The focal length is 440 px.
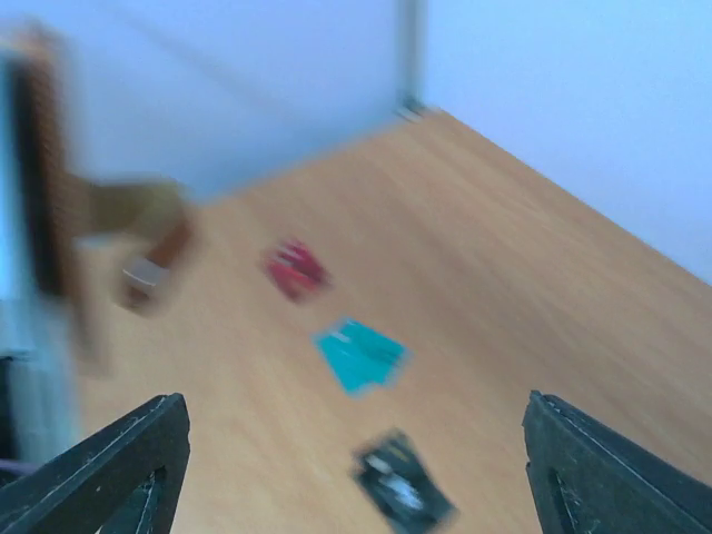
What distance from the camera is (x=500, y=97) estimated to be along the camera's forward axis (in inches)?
26.69

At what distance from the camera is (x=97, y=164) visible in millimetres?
632

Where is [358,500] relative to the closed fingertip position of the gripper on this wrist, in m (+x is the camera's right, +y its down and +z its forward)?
(0.005, 0.180, 0.297)

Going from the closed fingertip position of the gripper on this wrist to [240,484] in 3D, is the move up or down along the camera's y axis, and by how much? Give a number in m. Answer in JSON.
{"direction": "down", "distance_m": 0.173}

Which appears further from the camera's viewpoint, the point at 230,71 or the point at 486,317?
the point at 230,71

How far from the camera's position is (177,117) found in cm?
64.8

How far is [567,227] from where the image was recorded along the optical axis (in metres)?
0.586

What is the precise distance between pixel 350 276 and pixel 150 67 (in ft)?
1.288

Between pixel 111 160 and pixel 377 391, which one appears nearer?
pixel 377 391

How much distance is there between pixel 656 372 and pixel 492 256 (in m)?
0.215

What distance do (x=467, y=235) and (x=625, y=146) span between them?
21.9cm

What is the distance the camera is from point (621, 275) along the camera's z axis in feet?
1.740

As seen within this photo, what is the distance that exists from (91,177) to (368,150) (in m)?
0.425

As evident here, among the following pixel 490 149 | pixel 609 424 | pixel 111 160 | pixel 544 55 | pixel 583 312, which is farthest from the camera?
pixel 490 149

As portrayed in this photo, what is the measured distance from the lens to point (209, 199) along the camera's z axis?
0.675 metres

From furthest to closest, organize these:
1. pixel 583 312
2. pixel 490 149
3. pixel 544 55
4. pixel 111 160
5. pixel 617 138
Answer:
pixel 490 149
pixel 111 160
pixel 544 55
pixel 617 138
pixel 583 312

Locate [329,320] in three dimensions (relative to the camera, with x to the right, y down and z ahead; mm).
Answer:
(-27, 67, 518)

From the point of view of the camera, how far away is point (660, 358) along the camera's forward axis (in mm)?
457

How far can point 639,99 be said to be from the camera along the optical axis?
19.59 inches

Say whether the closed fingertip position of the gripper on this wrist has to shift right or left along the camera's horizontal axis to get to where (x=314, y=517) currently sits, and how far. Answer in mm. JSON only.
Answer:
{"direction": "left", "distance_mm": 35}

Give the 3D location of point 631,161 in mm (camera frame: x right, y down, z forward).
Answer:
(346, -127, 538)

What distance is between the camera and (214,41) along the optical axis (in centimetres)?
60.8

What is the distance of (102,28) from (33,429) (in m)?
0.473

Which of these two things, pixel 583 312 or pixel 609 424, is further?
pixel 583 312

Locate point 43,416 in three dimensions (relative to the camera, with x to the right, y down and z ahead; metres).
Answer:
(-0.331, 0.164, 0.464)

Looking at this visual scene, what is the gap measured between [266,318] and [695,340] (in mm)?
478

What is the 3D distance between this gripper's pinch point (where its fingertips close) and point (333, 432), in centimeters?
36.4
